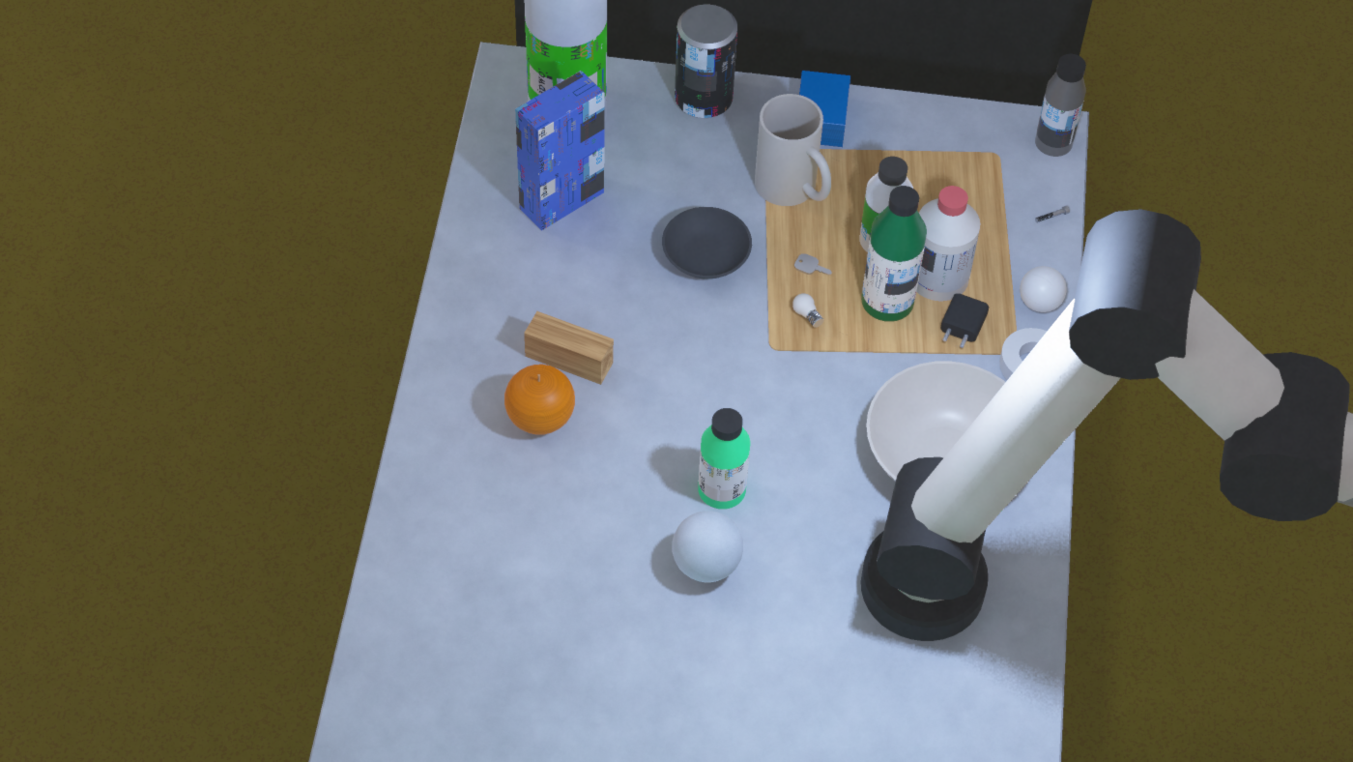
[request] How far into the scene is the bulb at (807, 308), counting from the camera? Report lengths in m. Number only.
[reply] 2.56
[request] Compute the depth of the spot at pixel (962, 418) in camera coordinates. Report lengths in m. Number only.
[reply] 2.50
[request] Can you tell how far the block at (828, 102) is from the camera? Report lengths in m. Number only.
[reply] 2.70
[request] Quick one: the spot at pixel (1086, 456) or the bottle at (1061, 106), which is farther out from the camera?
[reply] spot at pixel (1086, 456)
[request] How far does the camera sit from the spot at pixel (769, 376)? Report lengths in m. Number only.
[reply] 2.54
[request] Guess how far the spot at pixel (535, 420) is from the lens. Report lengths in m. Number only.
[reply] 2.44
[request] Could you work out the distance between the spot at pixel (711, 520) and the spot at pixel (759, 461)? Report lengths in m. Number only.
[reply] 0.14
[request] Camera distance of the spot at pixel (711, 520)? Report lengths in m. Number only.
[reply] 2.35
